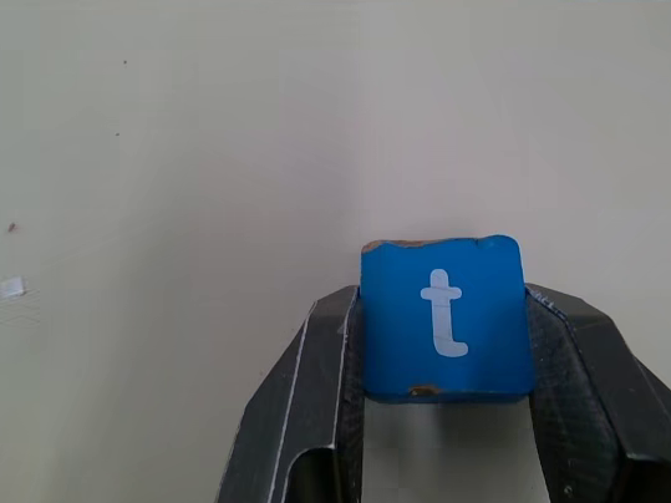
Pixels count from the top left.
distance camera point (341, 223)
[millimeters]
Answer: 120 millimeters.
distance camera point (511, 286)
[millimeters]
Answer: 95 millimeters.
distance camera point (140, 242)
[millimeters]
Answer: 118 millimeters.
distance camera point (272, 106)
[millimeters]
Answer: 134 millimeters.
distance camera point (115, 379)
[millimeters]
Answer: 104 millimeters.
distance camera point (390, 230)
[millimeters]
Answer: 120 millimeters.
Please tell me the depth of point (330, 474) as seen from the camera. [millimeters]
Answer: 61 millimeters.
